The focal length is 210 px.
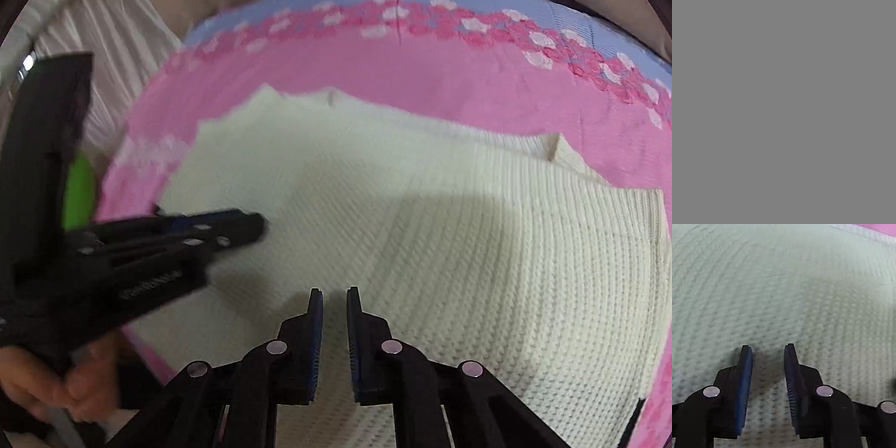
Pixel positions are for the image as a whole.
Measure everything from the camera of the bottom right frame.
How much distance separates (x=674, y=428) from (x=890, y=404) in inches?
3.23

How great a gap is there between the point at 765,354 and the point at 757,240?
7.7cm

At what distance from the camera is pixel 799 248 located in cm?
14.1

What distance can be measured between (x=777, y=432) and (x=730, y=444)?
0.026 meters

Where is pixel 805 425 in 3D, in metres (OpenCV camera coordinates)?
(0.008, 0.032, 0.072)

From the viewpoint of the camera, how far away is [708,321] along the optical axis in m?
0.112

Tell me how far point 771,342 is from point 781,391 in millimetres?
28

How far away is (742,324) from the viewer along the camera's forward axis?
11.8 cm

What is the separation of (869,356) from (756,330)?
0.075 meters

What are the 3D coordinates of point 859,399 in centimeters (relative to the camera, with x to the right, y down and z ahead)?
(4.6, 4.0, 12.1)

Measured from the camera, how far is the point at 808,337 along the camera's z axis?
4.94 inches

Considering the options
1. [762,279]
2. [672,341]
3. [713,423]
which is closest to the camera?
[713,423]

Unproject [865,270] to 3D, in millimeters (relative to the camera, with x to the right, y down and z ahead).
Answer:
(64, -49, 152)

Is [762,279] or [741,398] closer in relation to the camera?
[741,398]

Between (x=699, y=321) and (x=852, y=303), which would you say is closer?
(x=699, y=321)

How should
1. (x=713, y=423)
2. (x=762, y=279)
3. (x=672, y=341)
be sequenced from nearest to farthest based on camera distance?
(x=713, y=423), (x=672, y=341), (x=762, y=279)

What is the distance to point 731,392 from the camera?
0.262ft

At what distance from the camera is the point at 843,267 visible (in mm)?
146

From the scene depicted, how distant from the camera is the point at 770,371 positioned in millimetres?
116

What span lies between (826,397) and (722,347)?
62 millimetres

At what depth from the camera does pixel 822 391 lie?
8.1 centimetres

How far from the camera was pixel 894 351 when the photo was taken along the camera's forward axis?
140mm

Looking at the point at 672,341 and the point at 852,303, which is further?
the point at 852,303
